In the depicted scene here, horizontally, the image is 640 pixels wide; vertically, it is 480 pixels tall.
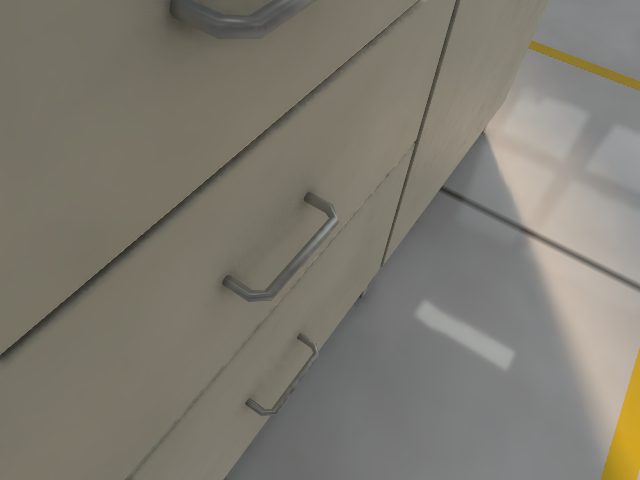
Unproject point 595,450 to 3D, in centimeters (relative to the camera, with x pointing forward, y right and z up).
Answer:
(82.3, 46.2, -35.3)

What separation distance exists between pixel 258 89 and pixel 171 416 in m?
0.268

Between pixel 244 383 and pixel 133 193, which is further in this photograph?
pixel 244 383

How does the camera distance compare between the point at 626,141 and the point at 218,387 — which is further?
the point at 626,141

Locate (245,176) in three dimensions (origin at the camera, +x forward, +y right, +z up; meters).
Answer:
(0.301, -0.046, 0.039)

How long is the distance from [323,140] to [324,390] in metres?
0.588

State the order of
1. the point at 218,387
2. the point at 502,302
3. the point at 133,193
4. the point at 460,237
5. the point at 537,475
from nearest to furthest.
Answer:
the point at 133,193 → the point at 218,387 → the point at 537,475 → the point at 502,302 → the point at 460,237

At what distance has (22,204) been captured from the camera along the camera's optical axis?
0.175 metres

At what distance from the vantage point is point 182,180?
9.79 inches

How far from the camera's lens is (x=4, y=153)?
0.524ft

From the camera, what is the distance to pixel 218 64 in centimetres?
22.8

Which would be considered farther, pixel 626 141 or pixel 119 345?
pixel 626 141

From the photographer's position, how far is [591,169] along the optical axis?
123.4 centimetres

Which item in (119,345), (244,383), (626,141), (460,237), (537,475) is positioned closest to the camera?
(119,345)

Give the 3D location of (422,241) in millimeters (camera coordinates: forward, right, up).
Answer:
(1065, 223, -3)

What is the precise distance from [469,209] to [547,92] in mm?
555

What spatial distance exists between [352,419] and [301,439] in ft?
0.301

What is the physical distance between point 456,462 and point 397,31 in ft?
2.249

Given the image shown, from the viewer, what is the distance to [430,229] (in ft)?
3.566

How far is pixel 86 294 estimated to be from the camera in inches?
9.05

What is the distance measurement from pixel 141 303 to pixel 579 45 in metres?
1.738

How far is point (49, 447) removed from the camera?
0.266 metres

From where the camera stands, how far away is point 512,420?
84.5 cm
